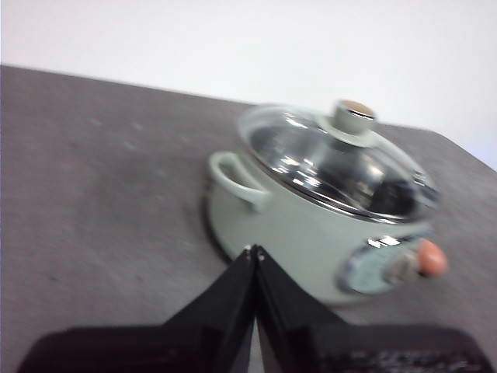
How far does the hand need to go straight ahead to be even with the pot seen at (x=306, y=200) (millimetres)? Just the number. 168
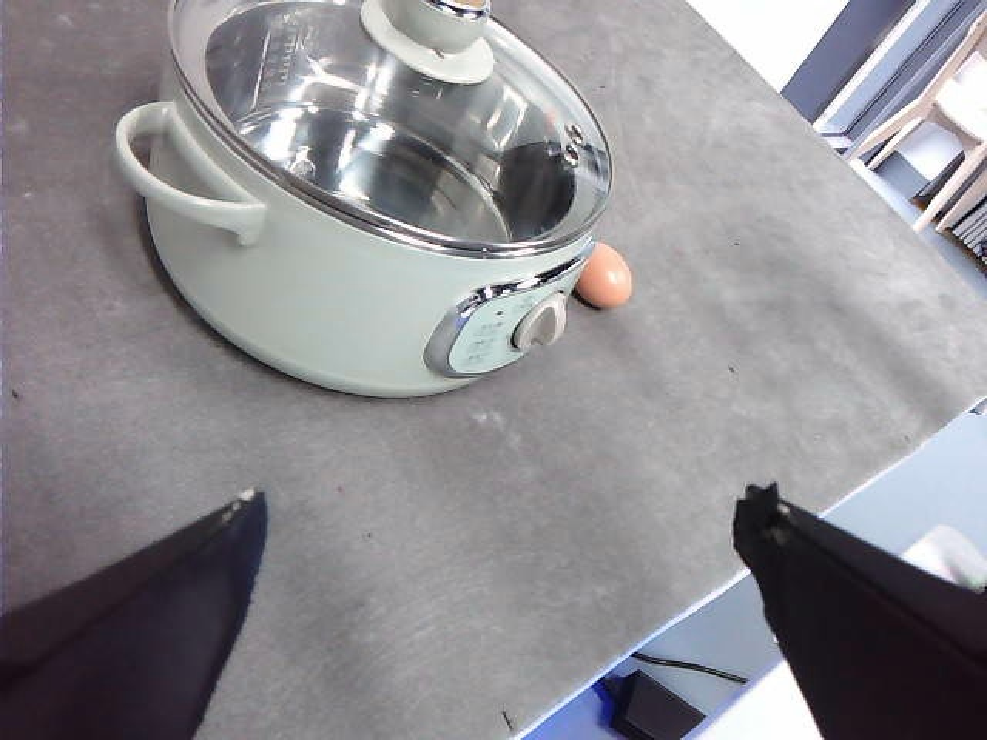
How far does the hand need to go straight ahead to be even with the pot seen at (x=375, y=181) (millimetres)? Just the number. 390
